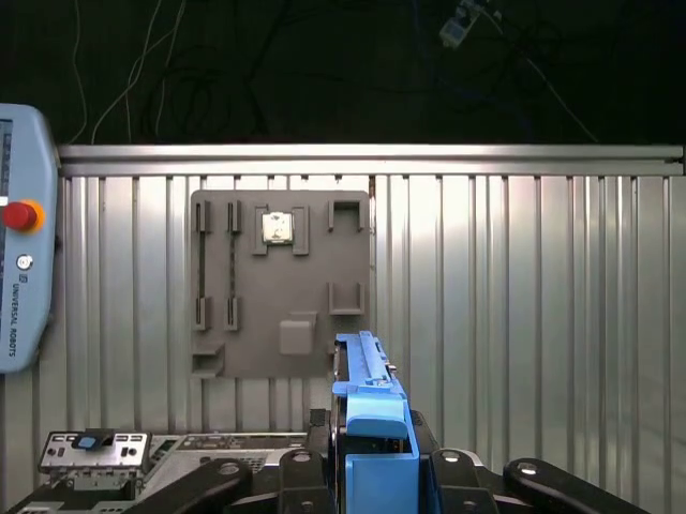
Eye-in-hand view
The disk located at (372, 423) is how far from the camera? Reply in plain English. The z-distance from the camera to the disk located at (372, 423) is 123 mm.
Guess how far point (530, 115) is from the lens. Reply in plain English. Seen from the camera, point (530, 115) lies at a depth of 1356 mm.
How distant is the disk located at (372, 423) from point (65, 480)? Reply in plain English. The 3D distance between point (65, 480) and the disk located at (372, 423) comes to 384 mm.
